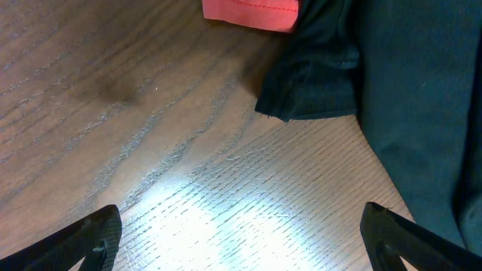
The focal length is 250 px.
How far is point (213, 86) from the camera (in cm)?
15.7
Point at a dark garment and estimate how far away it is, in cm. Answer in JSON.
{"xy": [419, 36], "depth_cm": 14.4}
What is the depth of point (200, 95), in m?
0.157
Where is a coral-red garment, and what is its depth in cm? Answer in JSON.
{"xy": [263, 14], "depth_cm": 14.0}
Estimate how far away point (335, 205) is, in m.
0.193
